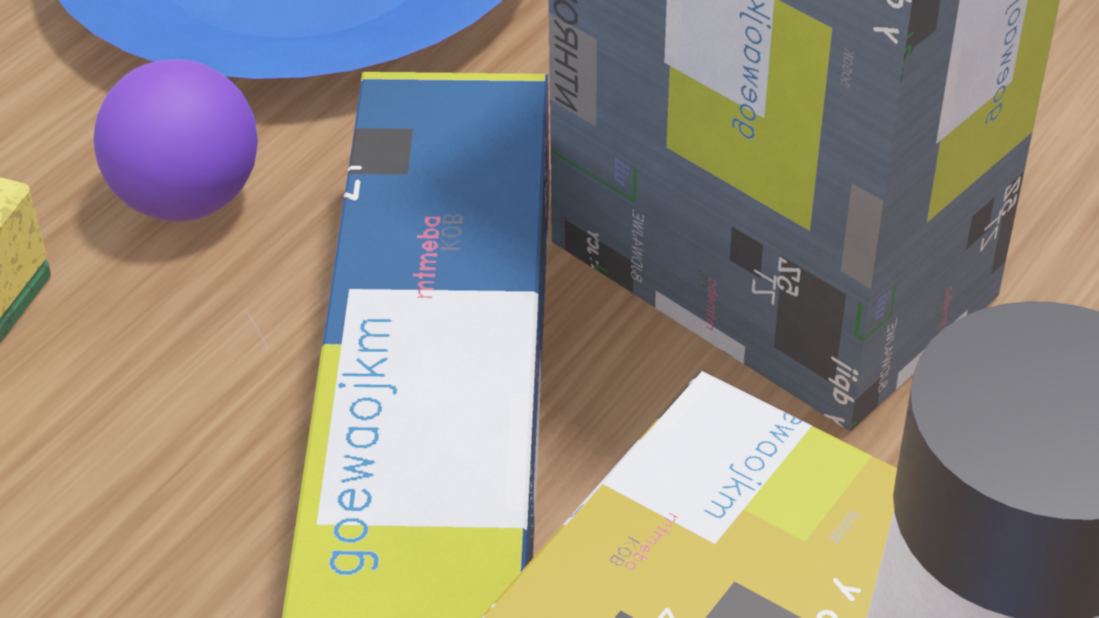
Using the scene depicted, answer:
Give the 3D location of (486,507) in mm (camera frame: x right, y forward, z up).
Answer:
(-14, 447, -43)

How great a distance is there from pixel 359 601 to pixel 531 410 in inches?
2.52

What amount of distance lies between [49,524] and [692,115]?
183 millimetres

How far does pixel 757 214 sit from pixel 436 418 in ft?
0.30

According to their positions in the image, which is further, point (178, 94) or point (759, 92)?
point (178, 94)

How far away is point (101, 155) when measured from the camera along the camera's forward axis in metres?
0.55

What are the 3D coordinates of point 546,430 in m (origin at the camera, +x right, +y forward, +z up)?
(-0.001, 0.515, -0.030)

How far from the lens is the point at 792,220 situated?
0.48 m

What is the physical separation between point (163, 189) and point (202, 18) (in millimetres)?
101

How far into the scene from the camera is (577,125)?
20.61 inches

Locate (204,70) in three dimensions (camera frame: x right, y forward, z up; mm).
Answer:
(-93, 552, 64)

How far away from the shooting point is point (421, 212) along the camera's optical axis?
0.51 m

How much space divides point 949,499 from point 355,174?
13.06 inches

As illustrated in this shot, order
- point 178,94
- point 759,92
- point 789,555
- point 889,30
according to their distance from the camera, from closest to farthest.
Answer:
point 789,555 < point 889,30 < point 759,92 < point 178,94

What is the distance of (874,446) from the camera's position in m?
0.51

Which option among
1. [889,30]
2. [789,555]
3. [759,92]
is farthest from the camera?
[759,92]

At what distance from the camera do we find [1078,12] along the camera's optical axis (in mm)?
632

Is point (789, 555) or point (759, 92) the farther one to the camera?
point (759, 92)

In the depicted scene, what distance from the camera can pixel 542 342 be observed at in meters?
0.53

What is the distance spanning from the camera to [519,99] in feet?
1.78

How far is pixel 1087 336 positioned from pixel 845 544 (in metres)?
0.18

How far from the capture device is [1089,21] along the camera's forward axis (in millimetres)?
629

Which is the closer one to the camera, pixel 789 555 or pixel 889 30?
pixel 789 555
